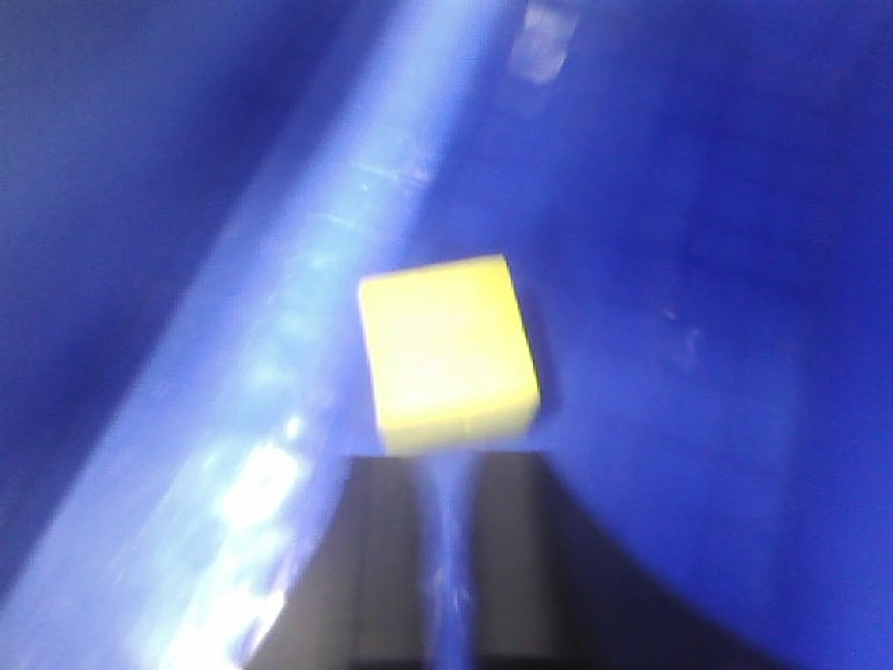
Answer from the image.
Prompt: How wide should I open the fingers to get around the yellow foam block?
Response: 6.1 centimetres

